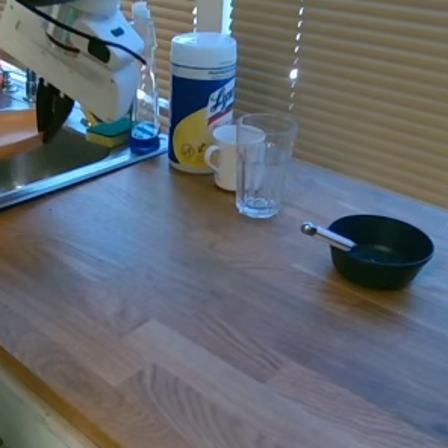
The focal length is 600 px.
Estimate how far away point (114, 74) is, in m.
0.706
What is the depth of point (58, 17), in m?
0.684
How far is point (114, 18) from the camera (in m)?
0.707
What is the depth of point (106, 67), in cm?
70.4
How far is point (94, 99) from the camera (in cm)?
74.8
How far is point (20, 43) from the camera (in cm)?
76.5
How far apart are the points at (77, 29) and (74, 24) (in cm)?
0.6
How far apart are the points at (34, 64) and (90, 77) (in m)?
0.089
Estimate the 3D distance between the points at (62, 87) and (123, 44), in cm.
11.1
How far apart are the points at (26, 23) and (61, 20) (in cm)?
8.6
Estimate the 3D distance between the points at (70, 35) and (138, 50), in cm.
8.2
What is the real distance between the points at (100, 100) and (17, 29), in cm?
14.3
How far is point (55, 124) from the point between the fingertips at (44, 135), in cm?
3.4
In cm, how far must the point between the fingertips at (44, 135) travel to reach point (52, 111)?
5.5
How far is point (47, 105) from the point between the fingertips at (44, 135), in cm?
5.7
